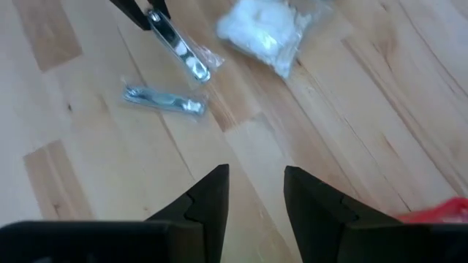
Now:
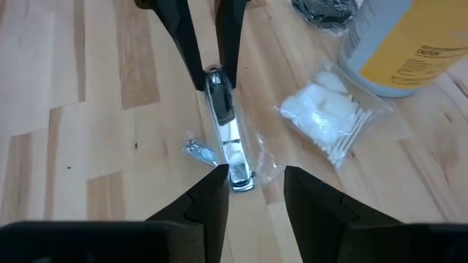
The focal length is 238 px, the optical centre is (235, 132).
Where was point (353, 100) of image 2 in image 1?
[290, 6]
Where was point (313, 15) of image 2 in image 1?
out of view
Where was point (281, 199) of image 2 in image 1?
[236, 123]
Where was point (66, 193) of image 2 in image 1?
[3, 176]
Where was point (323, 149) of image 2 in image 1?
[268, 62]
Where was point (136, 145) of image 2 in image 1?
[69, 107]
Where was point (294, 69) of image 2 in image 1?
out of view
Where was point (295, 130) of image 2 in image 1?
[235, 49]
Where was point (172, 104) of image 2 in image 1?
[98, 54]
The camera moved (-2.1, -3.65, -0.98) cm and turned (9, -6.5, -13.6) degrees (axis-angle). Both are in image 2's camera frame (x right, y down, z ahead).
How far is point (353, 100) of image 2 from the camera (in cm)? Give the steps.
Same point in image 1: (290, 6)
Lens distortion: small
With the camera's turn undone = (290, 6) rotated by (-9, 6.5, 13.6) degrees = (338, 65)
Disparity in y = 65 − 100 = -35 px
Pixels from centre = 65 − 132 = -67 px
Depth = (focal length × move down − pixels from centre × move ahead) ÷ disparity = (238 × (-3.65) − (-67) × (-0.98)) ÷ (-35) = (-868.7 − 65.66) ÷ (-35) = -934.36 ÷ (-35) = 26.7 cm
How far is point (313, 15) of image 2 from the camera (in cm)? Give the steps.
Same point in image 1: out of view, so can't triangulate
Estimated depth ≈ 31.5 cm
